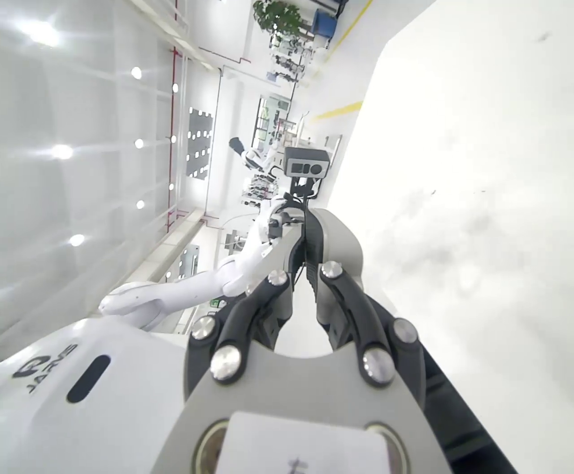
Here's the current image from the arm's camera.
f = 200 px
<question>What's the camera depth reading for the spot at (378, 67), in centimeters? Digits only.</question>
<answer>64.4</answer>
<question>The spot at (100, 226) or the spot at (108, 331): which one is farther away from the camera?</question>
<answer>spot at (100, 226)</answer>
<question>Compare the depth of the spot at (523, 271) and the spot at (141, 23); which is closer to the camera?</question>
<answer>spot at (523, 271)</answer>
